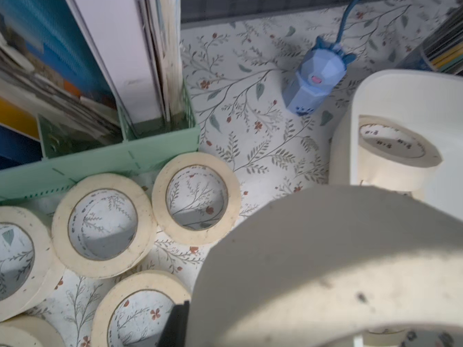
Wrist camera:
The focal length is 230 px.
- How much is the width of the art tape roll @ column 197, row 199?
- About 11.2 centimetres
